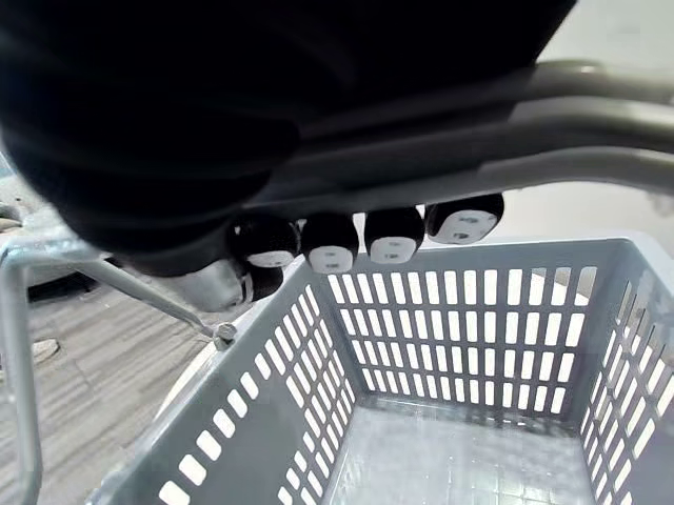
grey basket pixel: (x=463, y=315)
